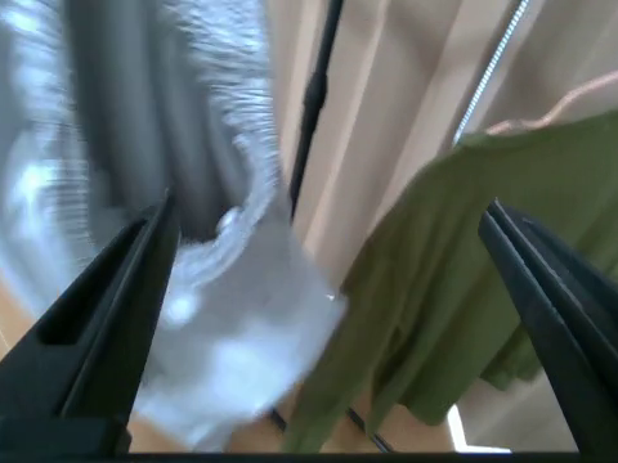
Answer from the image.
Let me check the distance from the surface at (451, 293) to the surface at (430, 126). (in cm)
34.6 cm
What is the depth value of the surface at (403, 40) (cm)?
71.7 cm
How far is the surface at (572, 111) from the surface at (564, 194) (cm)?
10.6 cm
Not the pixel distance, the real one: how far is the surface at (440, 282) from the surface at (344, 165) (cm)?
52.0 cm
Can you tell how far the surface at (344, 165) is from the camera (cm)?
99.8 cm
